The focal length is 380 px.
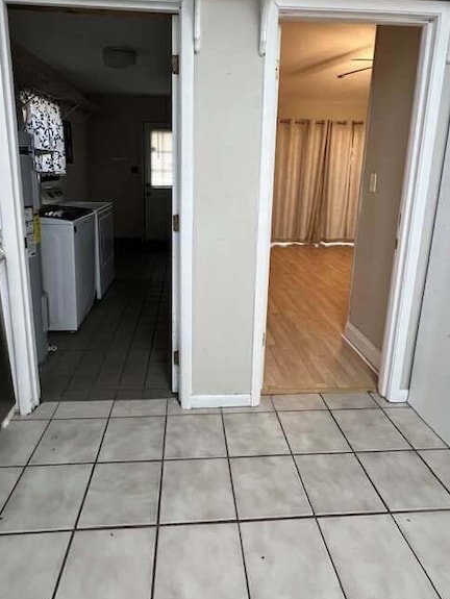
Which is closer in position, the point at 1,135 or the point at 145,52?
the point at 1,135

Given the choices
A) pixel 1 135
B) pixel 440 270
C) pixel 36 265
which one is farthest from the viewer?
pixel 36 265

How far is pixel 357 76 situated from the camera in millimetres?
4201

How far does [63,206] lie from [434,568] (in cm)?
352

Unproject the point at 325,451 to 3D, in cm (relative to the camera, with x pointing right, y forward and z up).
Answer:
(46, 192, -68)

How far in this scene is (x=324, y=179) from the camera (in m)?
5.78

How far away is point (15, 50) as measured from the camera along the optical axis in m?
2.84

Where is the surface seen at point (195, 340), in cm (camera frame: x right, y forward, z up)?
(-16, 207, -20)

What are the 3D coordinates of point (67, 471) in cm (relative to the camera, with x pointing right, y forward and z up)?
(-68, 173, -72)

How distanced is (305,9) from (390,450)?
6.80 ft

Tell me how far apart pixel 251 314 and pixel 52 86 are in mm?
3599

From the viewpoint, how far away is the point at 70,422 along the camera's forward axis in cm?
201

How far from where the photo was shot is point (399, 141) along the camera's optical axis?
2.17 meters

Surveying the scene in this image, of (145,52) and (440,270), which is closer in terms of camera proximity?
(440,270)

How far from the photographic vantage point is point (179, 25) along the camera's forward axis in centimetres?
155

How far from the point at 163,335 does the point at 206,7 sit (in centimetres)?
215

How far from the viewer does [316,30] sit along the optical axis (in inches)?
106

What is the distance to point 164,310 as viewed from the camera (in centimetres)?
343

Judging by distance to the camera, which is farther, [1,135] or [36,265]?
[36,265]

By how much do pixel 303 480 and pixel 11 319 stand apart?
155 centimetres

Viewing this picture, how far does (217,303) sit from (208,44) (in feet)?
4.10

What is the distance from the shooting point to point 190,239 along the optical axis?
1865 mm

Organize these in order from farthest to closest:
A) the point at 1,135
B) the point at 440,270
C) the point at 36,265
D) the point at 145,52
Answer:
1. the point at 145,52
2. the point at 36,265
3. the point at 440,270
4. the point at 1,135
